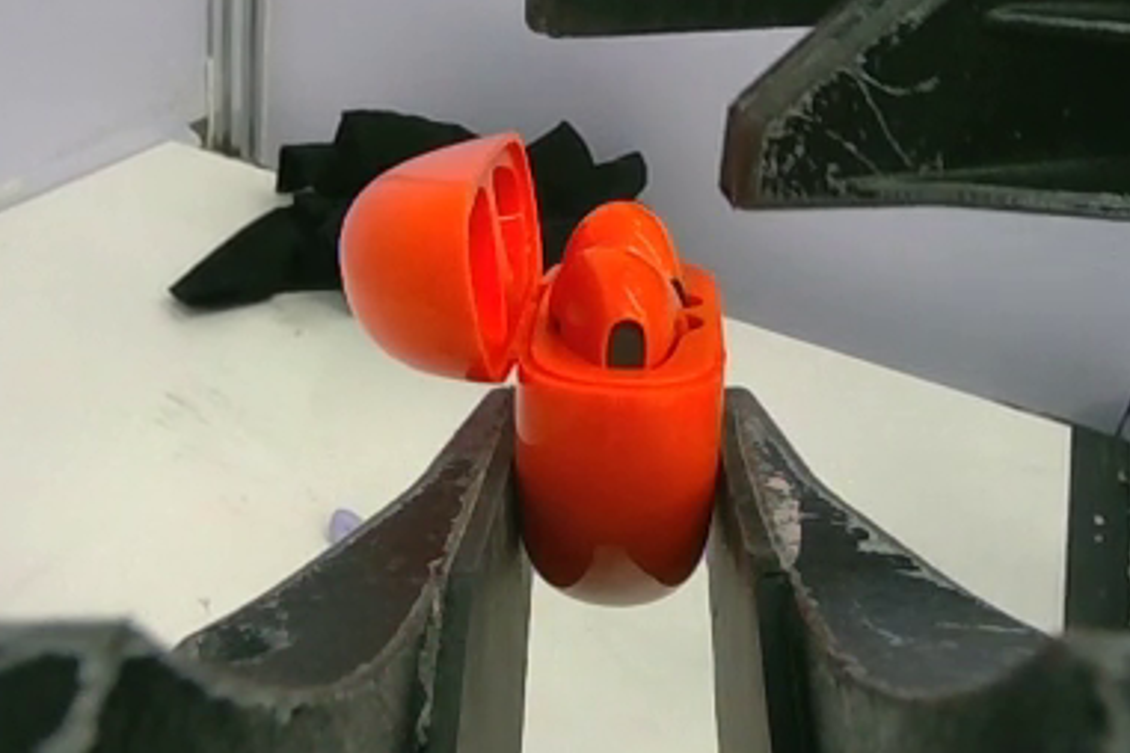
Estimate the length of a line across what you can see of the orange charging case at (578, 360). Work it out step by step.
Real size: about 4.7 cm
Endpoints: (430, 152), (704, 535)
Size in the image = sqrt((704 - 430)^2 + (535 - 152)^2) = 471 px
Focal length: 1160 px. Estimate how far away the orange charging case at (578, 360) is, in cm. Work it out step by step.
Depth = focal length * real size / size in the image = 1160 * 4.7 / 471 = 11.6 cm
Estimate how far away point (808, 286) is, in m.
0.855
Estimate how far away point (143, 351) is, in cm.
65.2
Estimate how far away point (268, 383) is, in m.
0.643
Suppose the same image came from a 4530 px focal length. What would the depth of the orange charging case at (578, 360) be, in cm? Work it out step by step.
Depth = focal length * real size / size in the image = 4530 * 4.7 / 471 = 45.2 cm
